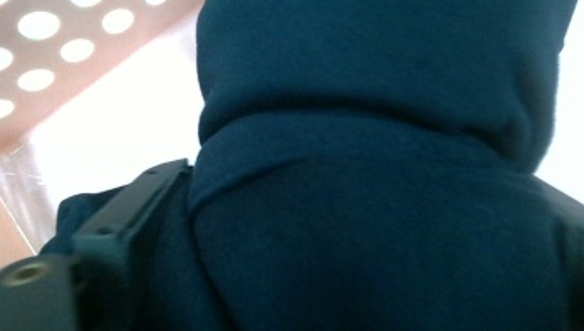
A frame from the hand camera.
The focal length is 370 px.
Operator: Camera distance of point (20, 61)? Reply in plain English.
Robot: I'd say 10.0 cm.
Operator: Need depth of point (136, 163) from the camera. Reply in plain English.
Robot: That's 12.9 cm.
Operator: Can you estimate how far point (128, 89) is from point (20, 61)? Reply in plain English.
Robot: Just about 3.4 cm.
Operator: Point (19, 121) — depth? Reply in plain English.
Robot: Estimated at 12.0 cm.
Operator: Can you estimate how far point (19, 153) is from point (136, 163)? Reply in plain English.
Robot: About 4.3 cm apart.
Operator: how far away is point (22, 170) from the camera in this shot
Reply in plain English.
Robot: About 13.0 cm.
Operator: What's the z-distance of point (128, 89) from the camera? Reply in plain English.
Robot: 13.0 cm.
